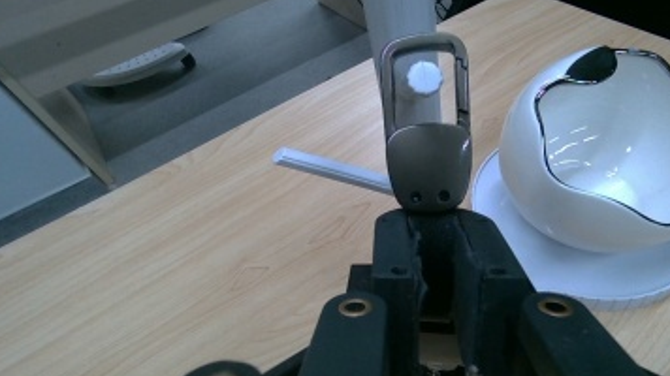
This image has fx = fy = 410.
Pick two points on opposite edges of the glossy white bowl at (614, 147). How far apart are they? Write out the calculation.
Actual size ≈ 12.1 cm
Edge pixels: (614, 49), (614, 250)
Size in pixels = 250 − 49 = 201 px
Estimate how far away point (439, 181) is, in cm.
10.5
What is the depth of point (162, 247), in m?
0.348
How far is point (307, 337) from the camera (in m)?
0.281
